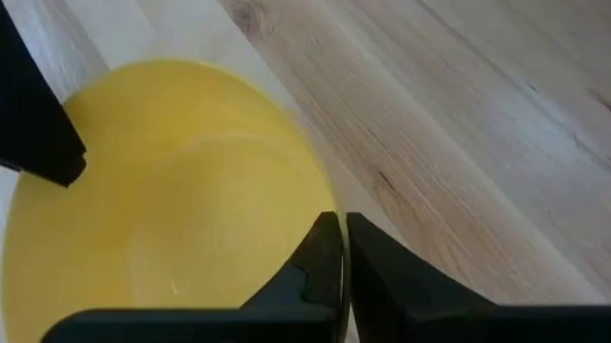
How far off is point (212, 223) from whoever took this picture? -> The camera is 0.148 meters from point (212, 223).
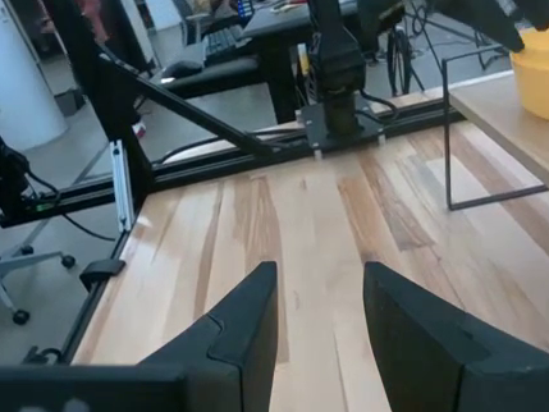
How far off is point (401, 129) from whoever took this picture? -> The camera is 0.695 meters from point (401, 129).
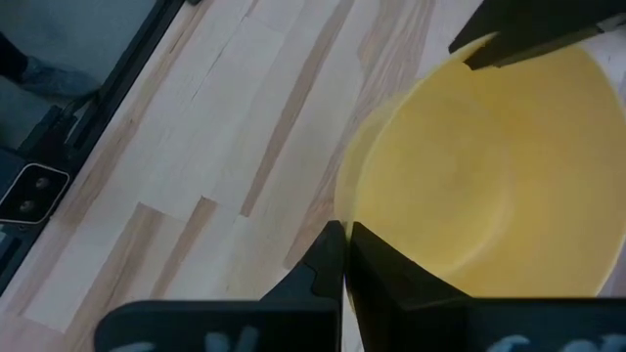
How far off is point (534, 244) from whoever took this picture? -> The camera is 0.146 meters from point (534, 244).
